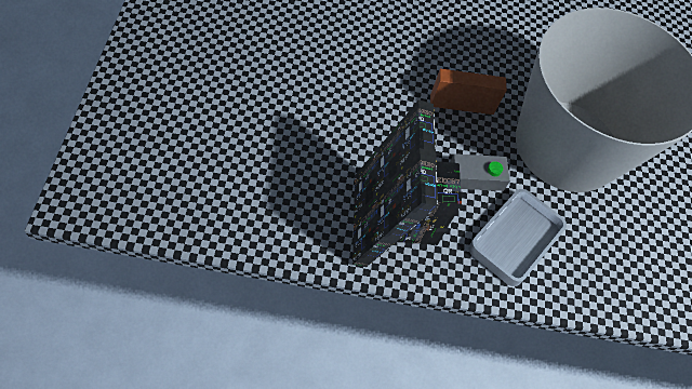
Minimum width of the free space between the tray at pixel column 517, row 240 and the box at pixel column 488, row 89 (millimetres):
154 millimeters
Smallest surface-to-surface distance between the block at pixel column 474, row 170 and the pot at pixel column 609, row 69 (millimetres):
35 millimeters
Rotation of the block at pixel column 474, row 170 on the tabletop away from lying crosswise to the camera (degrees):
0 deg
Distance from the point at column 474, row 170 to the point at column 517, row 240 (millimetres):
124 millimeters
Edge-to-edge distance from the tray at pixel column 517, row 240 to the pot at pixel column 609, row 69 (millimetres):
43 millimeters
